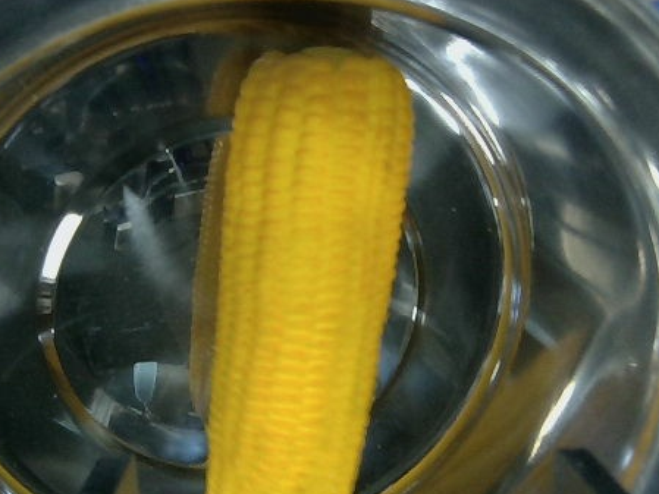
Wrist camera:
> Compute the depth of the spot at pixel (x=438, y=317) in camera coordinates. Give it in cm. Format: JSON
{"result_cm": 26.0}
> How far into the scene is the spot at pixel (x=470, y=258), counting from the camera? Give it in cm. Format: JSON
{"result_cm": 24.3}
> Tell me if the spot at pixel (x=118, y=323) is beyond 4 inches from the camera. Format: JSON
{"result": true}
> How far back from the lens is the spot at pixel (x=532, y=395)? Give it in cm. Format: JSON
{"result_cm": 22.9}
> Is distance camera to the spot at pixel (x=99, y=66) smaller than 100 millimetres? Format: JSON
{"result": false}
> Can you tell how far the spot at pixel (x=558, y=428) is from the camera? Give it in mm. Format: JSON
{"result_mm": 219}
